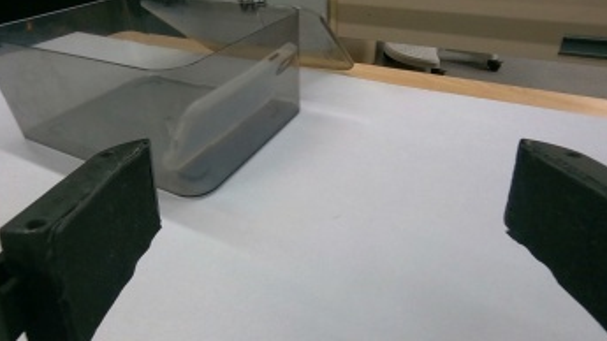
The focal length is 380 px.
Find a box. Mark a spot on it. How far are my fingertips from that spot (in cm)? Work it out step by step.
Where the fingertips would meet: pixel (326, 152), depth ≈ 11.2 cm
Box: pixel (187, 88), depth ≈ 22.8 cm
Forward = object depth - fingertip depth = 22.8 - 11.2 = 11.6 cm
Right of the fingertips ≈ -7.4 cm
Down from the fingertips ≈ -3.1 cm
Distance = √(forward² + right² + down²) = √(11.6² + (-7.4)² + (-3.1)²) = 14.1 cm
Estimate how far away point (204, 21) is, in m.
0.402
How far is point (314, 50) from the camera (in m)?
0.427
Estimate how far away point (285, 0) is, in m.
1.539
